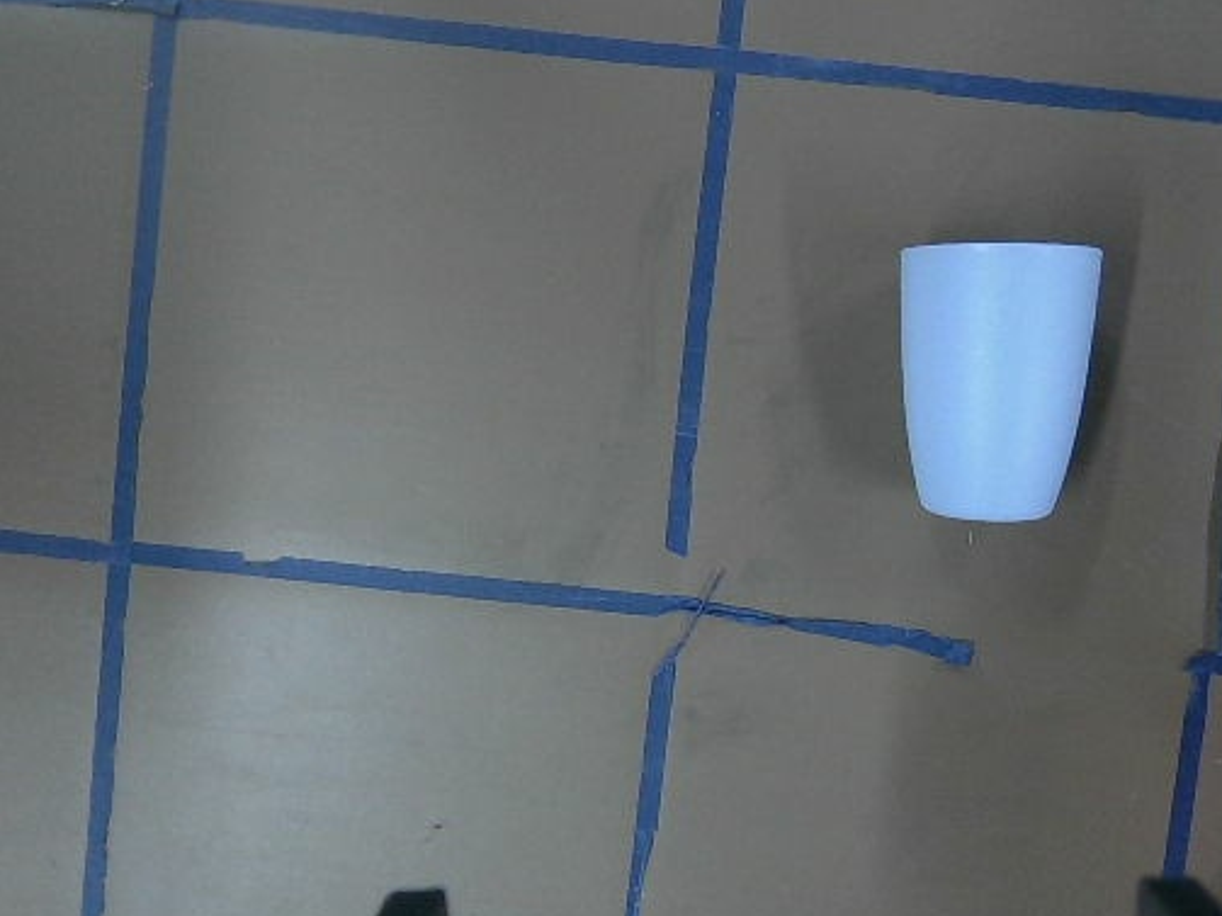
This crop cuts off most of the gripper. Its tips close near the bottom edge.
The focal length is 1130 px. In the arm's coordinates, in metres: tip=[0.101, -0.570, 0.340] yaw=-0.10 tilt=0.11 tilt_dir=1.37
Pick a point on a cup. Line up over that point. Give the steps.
Cup: at (997, 312)
Spot straight below the gripper: (728, 640)
Gap right in the image: about 0.102 m
Gap up in the image: about 0.130 m
Image right, in the arm's axes = (cos(yaw), sin(yaw)) = (cos(-0.10), sin(-0.10)) = (0.995, -0.100)
Image up, in the arm's axes = (-sin(yaw), cos(yaw)) = (0.100, 0.995)
Move = gap right * image right + gap up * image up = 0.102 * (0.995, -0.100) + 0.130 * (0.100, 0.995) = (0.114, 0.119) m
New position = tip + move = (0.101, -0.570) + (0.114, 0.119) = (0.215, -0.451) m
Distance to move = sqrt(0.114^2 + 0.119^2) = 0.165 m
Lined up already (within 0.02 m)? 0.165 >= 0.02, so no
